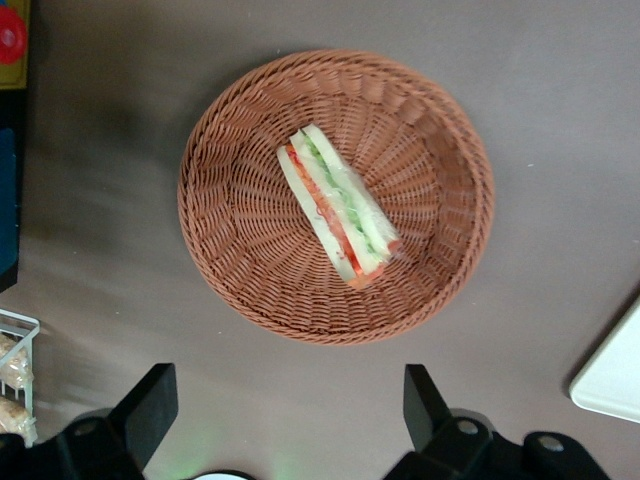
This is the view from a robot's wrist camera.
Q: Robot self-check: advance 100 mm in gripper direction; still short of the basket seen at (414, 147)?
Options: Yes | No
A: Yes
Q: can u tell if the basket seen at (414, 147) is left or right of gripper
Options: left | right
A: right
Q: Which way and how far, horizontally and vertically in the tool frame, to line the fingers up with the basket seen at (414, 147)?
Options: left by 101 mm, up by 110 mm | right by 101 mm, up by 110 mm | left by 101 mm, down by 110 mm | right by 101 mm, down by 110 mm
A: right by 101 mm, up by 110 mm
